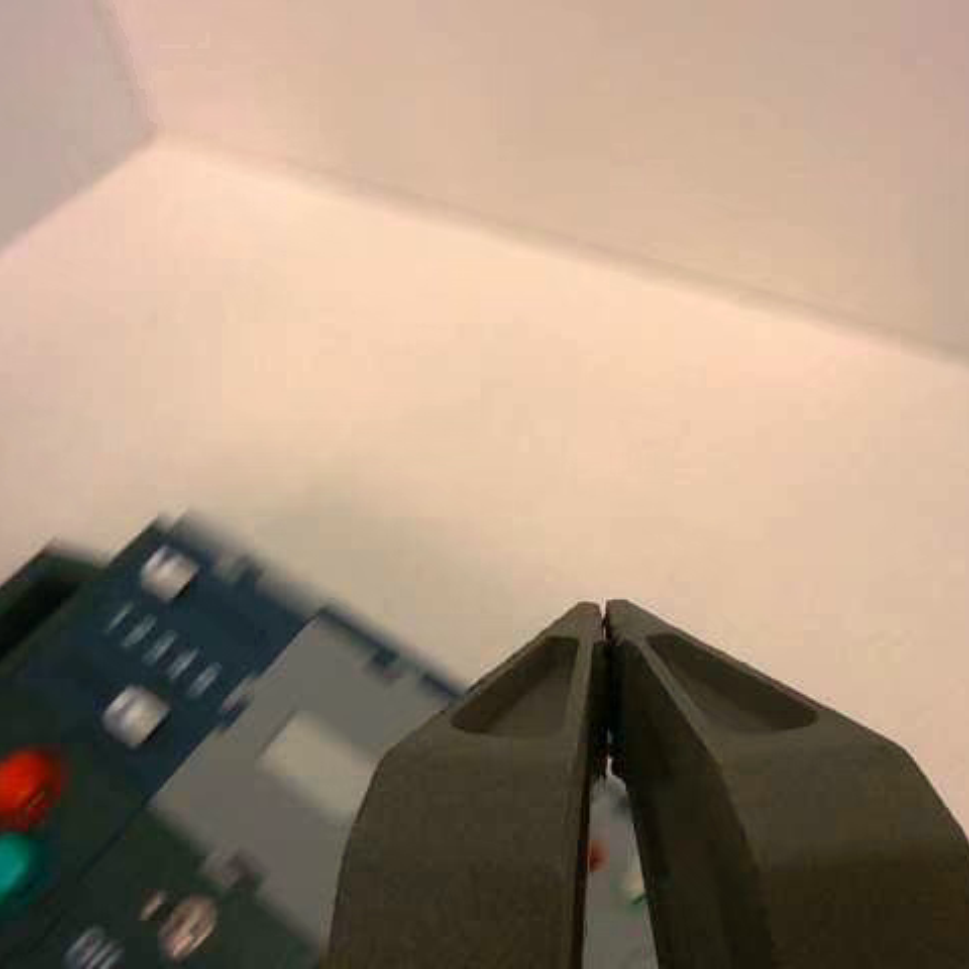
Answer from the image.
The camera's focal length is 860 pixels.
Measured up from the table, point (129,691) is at 9 cm.
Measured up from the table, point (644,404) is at 0 cm.
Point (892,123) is 15 cm above the table.
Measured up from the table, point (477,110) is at 10 cm.
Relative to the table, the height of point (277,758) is 9 cm.
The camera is 43 cm above the table.
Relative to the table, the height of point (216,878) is 9 cm.
